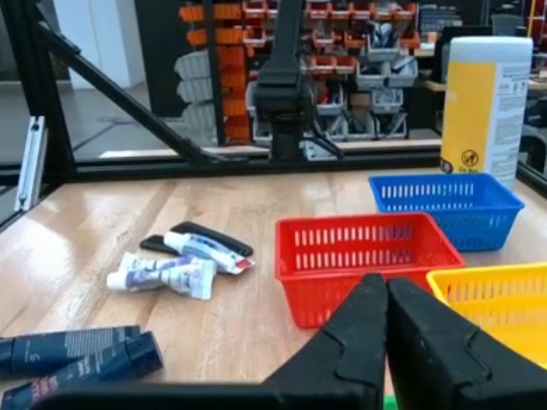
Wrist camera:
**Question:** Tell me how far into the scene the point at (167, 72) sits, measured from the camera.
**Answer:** 366.2 cm

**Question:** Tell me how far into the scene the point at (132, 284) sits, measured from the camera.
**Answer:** 45.8 cm

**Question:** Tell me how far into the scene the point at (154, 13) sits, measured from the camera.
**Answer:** 353.3 cm

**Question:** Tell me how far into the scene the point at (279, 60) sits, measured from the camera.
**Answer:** 72.6 cm

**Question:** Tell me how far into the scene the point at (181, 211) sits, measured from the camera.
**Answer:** 66.3 cm

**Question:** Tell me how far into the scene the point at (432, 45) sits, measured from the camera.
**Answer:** 246.5 cm

